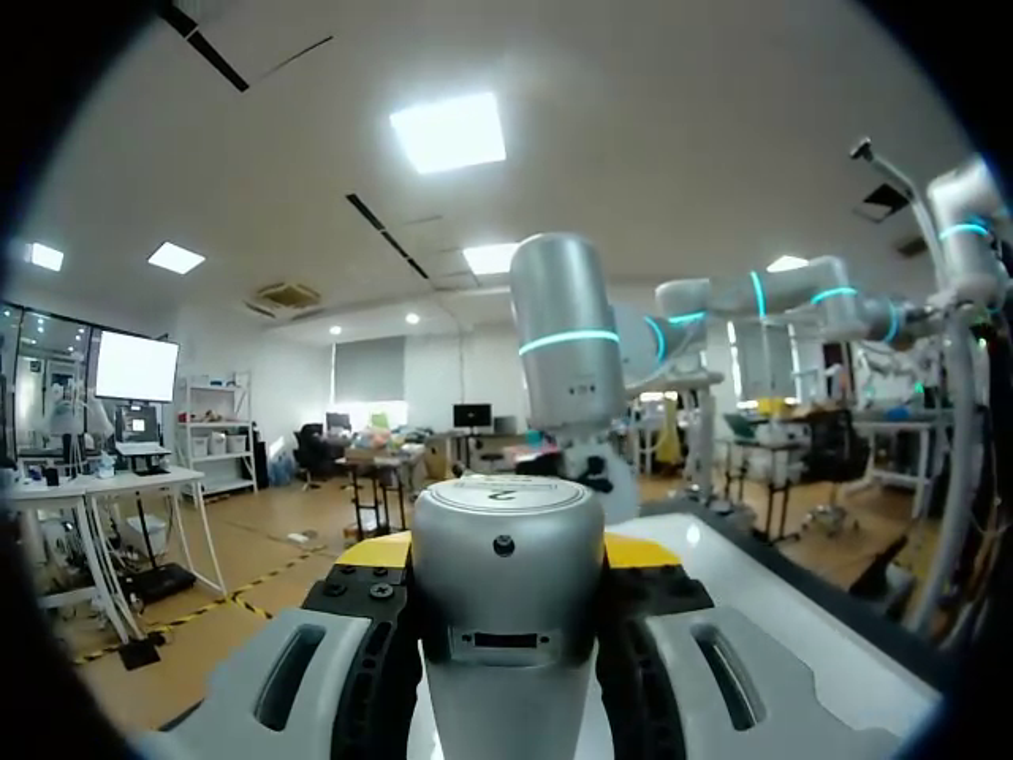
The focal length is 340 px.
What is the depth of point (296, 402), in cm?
487.0
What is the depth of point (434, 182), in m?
2.014
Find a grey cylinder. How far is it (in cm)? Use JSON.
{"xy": [564, 320], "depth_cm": 29.3}
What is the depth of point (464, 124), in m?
1.409
